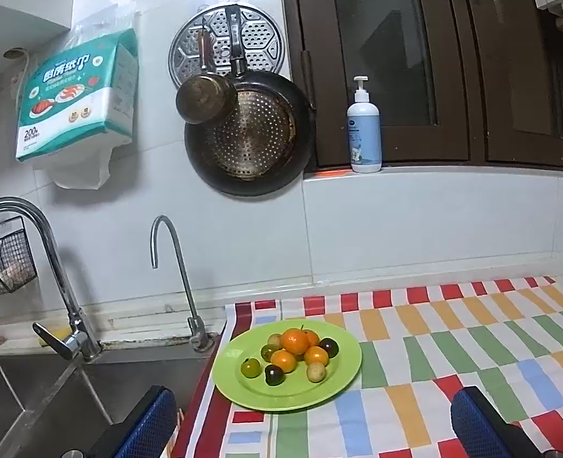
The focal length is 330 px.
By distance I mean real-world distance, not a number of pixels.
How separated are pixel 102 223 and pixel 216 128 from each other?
321 mm

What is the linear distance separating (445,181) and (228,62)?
1.525 ft

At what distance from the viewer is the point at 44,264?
0.665 metres

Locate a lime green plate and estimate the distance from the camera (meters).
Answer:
(237,386), 0.419 meters

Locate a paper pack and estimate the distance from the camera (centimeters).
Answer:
(74, 99), 47.2 centimeters

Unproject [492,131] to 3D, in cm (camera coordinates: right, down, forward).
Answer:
(46.3, -24.5, 62.7)

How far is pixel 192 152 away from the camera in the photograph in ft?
1.886

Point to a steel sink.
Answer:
(14, 408)

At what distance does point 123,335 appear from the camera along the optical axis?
650 millimetres

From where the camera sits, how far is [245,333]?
1.804 feet

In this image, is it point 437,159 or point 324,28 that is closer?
point 324,28

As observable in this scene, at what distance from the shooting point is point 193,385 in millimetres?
486

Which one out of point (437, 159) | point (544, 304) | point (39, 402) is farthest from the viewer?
point (437, 159)

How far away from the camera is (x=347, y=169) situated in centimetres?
65.1

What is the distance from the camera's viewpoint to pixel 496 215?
60.6 cm

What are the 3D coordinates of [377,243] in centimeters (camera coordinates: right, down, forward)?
(18.8, 2.6, 63.4)

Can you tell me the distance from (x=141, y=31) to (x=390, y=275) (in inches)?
28.16

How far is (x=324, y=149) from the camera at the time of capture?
0.663m

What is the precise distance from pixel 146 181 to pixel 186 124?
13.9 centimetres

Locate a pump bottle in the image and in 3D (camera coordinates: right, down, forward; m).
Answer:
[364, 129], at (0.148, -0.189, 0.588)

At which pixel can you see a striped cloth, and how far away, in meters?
(426, 370), 0.405 meters

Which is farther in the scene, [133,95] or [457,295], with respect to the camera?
[457,295]
